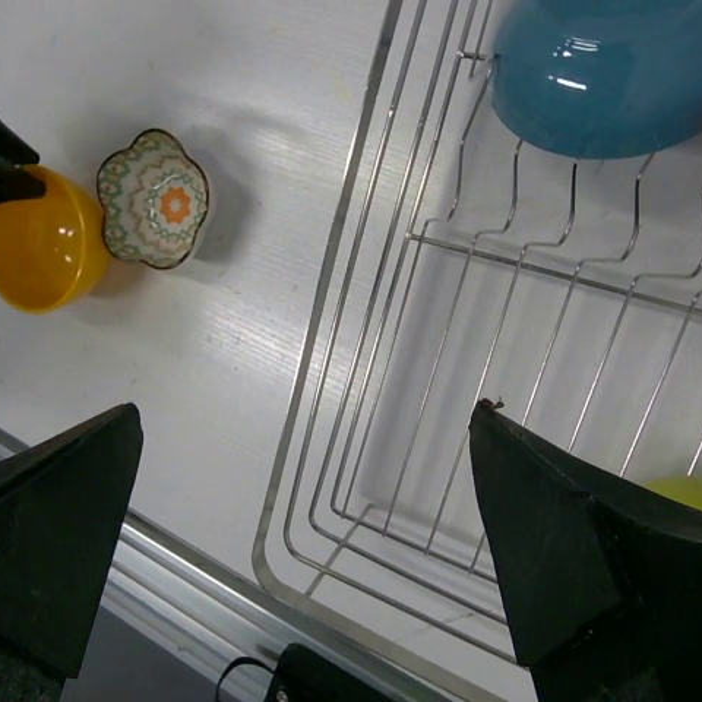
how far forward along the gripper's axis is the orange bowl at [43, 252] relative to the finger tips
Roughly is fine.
0.28 meters

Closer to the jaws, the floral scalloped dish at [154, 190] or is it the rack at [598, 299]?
The rack

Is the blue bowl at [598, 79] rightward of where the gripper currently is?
Yes

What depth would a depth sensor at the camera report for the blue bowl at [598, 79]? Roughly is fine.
0.24 meters

